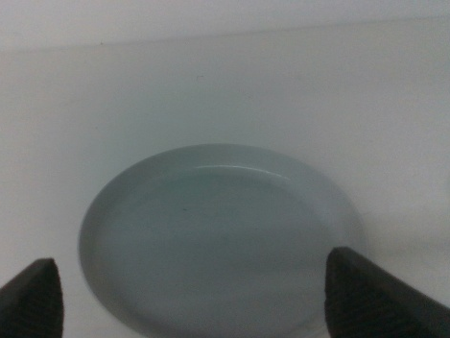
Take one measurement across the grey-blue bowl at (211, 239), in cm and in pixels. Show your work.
Real span ≈ 19.4 cm
Edges: (79, 244), (365, 244)
Span in pixels = 365 − 79 = 286 px
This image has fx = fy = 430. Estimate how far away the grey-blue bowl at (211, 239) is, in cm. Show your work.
Depth = focal length × real span / span in pixels = 430 × 19.4 / 286 = 29.2 cm
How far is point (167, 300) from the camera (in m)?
0.267
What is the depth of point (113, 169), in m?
0.379
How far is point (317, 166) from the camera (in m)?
0.368
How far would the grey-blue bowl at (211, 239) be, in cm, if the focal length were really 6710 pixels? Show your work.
Depth = focal length × real span / span in pixels = 6710 × 19.4 / 286 = 455.2 cm
